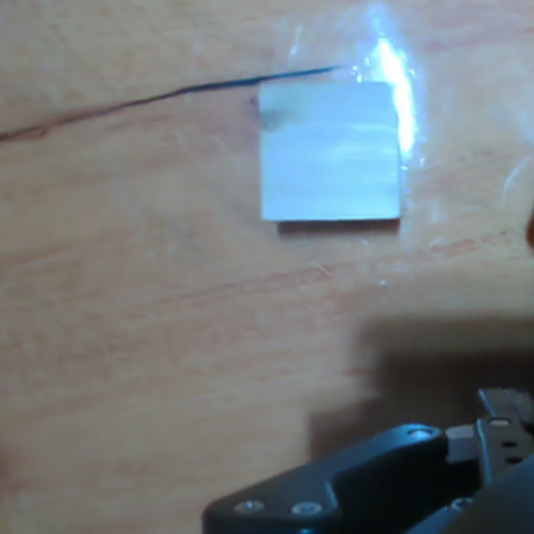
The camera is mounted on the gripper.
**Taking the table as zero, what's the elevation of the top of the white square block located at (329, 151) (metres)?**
0.049

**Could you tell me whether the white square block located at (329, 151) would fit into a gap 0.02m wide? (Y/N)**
N

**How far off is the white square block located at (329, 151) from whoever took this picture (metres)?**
0.269

